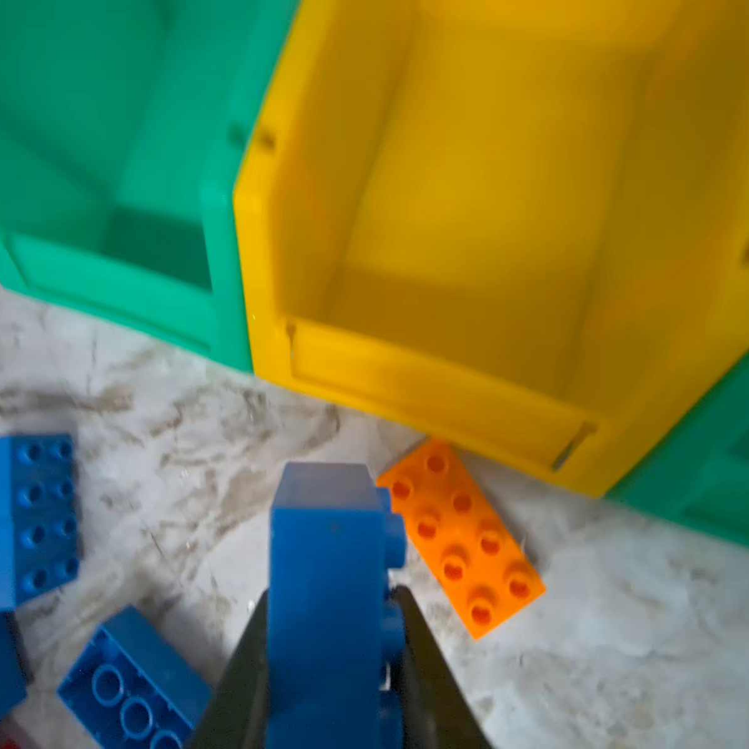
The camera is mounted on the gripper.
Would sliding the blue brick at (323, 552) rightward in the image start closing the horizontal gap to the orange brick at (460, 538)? yes
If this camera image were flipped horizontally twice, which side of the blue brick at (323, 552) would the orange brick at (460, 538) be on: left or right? right
